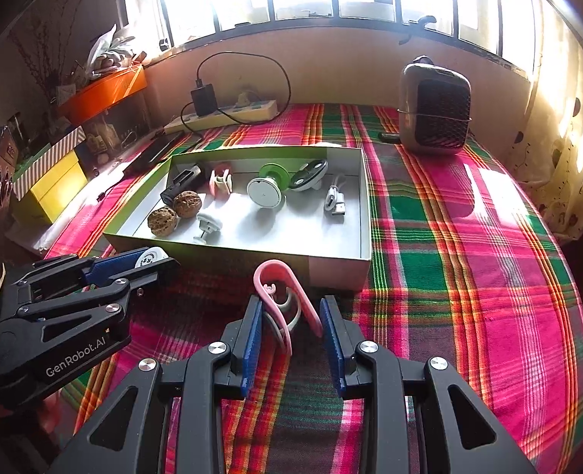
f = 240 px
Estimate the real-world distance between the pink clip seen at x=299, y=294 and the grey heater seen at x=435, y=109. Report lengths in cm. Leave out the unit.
30
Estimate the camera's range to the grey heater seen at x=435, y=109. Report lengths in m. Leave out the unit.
0.24
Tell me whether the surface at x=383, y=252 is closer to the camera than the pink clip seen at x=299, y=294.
No
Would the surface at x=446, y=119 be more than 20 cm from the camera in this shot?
Yes
